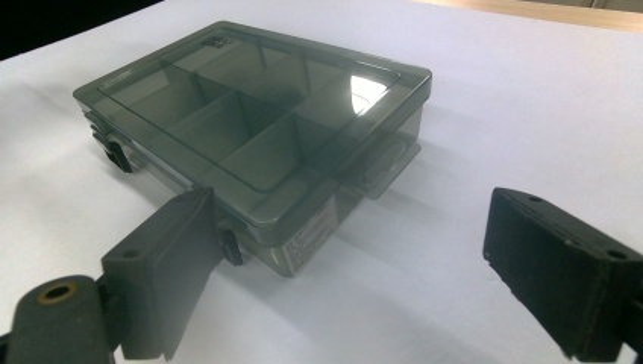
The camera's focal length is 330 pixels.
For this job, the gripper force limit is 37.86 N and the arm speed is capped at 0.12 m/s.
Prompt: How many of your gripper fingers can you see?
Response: I can see two gripper fingers.

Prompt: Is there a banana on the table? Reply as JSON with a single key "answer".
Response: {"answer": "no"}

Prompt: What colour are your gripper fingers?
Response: My gripper fingers are black.

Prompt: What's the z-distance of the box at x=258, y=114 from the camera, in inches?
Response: Maybe 8 inches.

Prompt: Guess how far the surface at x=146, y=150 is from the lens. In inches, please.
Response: Maybe 7 inches.

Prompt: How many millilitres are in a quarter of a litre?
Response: 250 millilitres

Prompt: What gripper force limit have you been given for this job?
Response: 37.86 N

